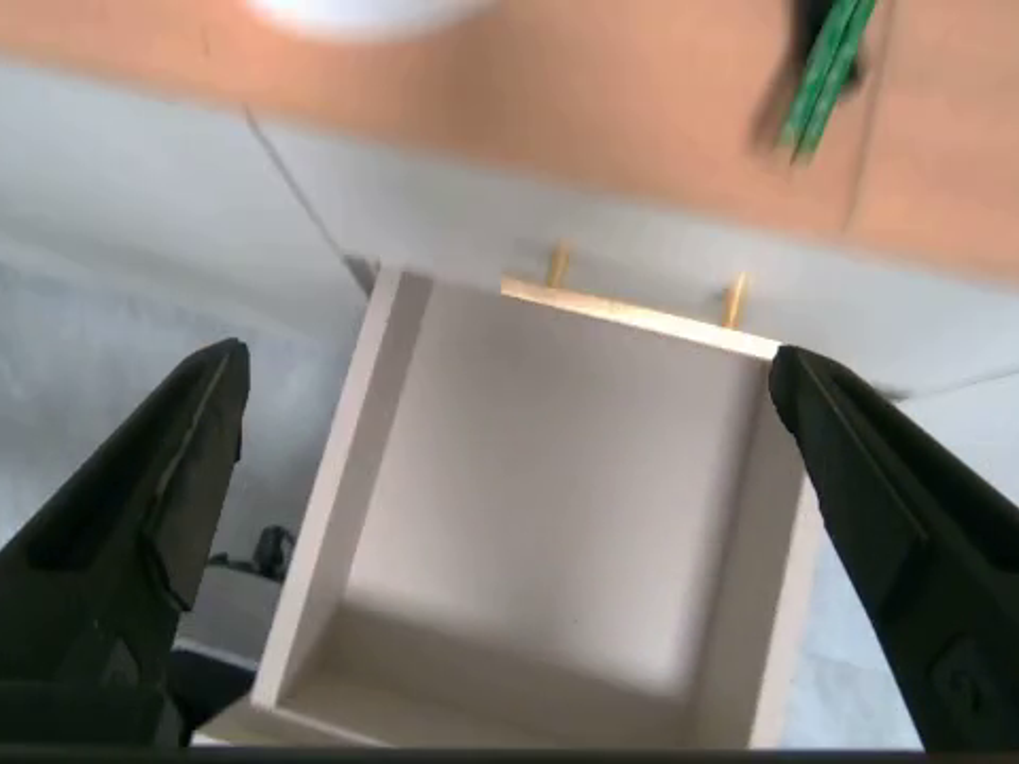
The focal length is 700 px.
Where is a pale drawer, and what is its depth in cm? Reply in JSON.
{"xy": [548, 580], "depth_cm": 63.3}
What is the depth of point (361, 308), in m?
0.689
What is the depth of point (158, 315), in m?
1.130
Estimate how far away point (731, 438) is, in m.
0.658
